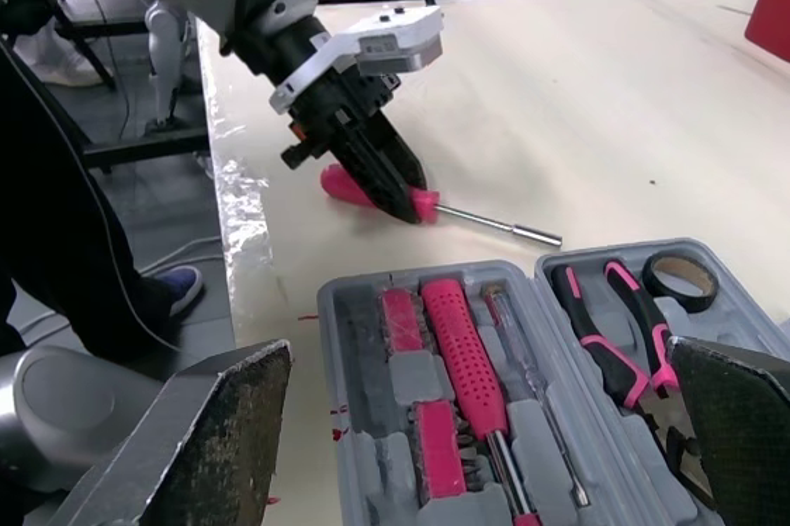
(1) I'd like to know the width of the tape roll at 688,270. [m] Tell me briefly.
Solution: The tape roll at 688,270 measures 0.043 metres across.
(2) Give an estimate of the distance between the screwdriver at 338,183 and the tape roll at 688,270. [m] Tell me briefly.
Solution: As the crow flies, the screwdriver at 338,183 to the tape roll at 688,270 is 0.231 metres.
